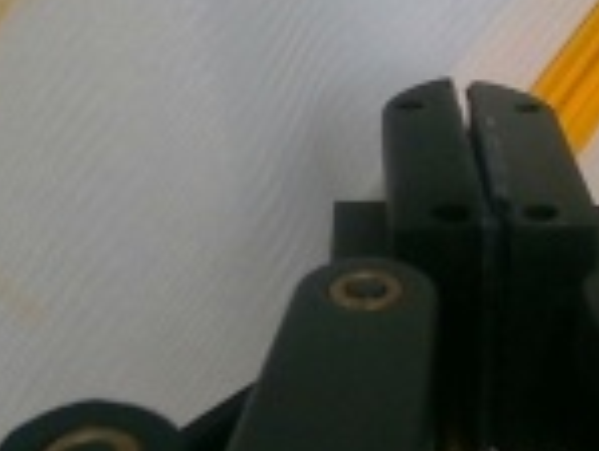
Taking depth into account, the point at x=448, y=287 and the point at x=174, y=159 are 43 mm apart.
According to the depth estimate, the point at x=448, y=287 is 79 mm from the camera.
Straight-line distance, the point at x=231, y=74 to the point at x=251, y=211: 18 mm.
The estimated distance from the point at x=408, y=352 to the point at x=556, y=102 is 61 mm.
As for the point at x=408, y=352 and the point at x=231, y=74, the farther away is the point at x=231, y=74.
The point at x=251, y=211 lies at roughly 108 mm from the camera.
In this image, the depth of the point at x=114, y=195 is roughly 107 mm.
